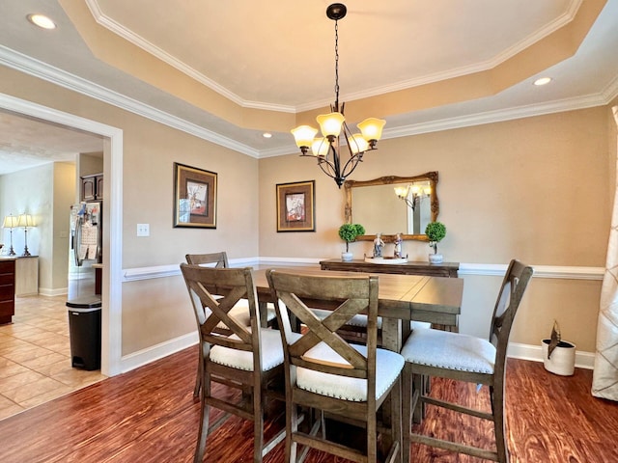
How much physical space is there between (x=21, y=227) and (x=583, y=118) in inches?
344

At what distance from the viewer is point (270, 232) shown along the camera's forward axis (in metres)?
4.27

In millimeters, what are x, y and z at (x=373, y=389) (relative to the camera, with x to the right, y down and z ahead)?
(251, 617, 1193)

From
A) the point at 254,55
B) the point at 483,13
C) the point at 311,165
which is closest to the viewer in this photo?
the point at 483,13

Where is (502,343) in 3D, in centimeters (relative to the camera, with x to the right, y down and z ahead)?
(91, 53, 143)

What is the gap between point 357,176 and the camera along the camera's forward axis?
3.70 m

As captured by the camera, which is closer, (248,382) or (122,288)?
(248,382)

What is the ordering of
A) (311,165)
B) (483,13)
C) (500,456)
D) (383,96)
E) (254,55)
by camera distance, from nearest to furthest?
1. (500,456)
2. (483,13)
3. (254,55)
4. (383,96)
5. (311,165)

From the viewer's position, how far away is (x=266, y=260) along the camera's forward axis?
168 inches

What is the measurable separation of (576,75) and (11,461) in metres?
4.43

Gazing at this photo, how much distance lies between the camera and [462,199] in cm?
319

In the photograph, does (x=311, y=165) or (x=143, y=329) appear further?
(x=311, y=165)

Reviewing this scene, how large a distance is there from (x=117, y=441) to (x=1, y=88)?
2.35 m

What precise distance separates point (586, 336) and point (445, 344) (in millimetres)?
2101

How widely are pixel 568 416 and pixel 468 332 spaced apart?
1.18 meters

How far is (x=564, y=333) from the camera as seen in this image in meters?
2.80

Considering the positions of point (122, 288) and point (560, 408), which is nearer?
point (560, 408)

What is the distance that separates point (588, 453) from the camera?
5.36ft

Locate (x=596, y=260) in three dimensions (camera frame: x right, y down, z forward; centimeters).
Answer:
(254, 26, 270)

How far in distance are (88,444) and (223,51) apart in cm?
280

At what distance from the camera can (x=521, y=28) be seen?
7.19 feet

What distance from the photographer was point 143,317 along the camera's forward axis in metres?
2.84

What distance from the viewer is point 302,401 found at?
133 cm
